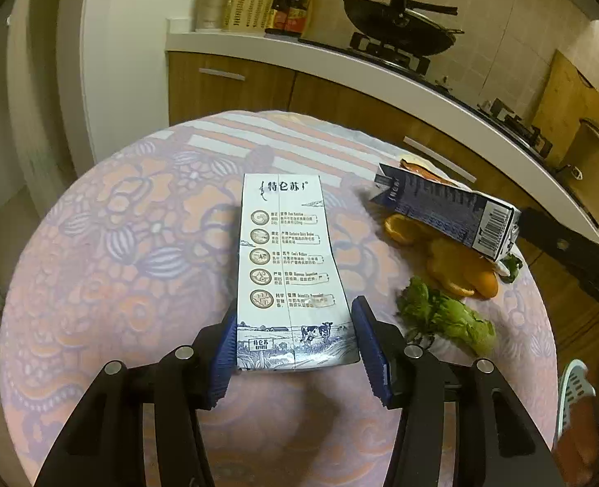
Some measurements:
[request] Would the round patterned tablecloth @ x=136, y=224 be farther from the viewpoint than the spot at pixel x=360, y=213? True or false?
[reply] false
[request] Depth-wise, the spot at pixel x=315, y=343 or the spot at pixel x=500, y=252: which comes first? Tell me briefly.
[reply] Going with the spot at pixel x=315, y=343.
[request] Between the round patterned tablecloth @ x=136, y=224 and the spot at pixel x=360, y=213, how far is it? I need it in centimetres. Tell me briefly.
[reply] 19.0 centimeters
